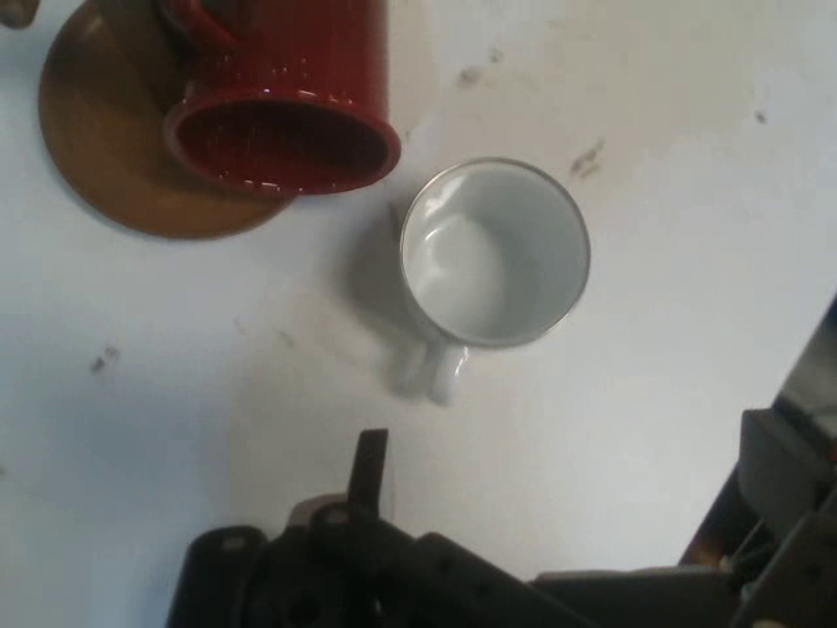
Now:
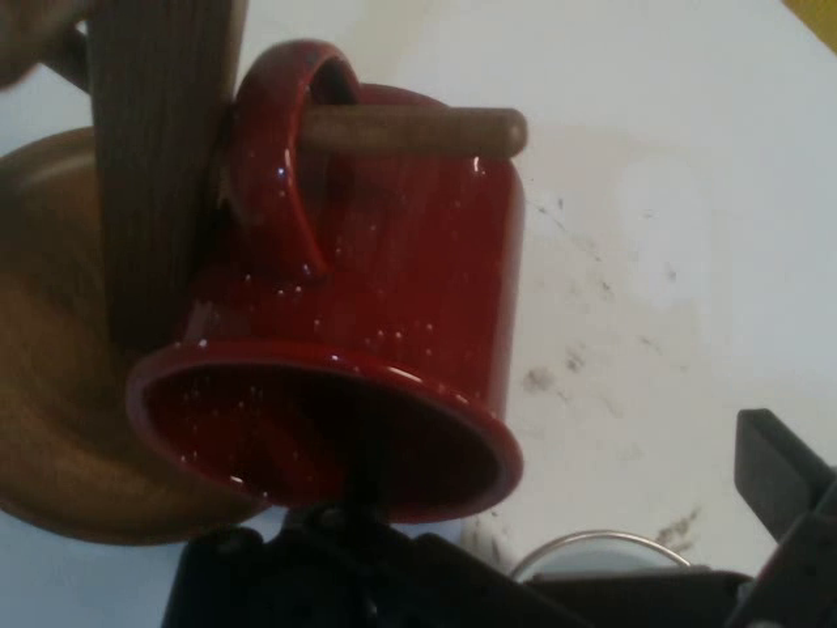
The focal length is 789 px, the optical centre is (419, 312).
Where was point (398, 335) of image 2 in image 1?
[291, 68]
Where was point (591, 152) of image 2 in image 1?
out of view
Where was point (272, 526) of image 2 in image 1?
[302, 212]
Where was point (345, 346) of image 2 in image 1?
[261, 81]
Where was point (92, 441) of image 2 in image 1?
[179, 182]
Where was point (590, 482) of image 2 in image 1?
[516, 140]
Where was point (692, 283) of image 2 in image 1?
out of view
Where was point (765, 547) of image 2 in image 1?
[658, 157]
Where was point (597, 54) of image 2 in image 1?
out of view
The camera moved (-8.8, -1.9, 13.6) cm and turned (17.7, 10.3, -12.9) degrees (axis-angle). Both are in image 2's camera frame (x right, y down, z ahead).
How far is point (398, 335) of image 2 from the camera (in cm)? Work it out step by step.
Same point in image 1: (291, 68)
Lens distortion: small
Corrected for the turn = (291, 68) rotated by (-17.7, -10.3, 12.9) degrees = (181, 275)
Parallax in x = 181 − 398 = -217 px
Pixels from centre = 181 − 419 = -238 px
Depth = (focal length × move right − pixels from centre × move ahead) / parallax = (789 × (-8.8) − (-238) × 13.6) / (-217) = (-6943.2 − (-3236.8)) / (-217) = -3706.4 / (-217) = 17.1 cm
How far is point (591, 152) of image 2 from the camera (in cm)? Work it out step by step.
Same point in image 1: out of view, so can't triangulate
Depth by eye ≈ 36.8 cm
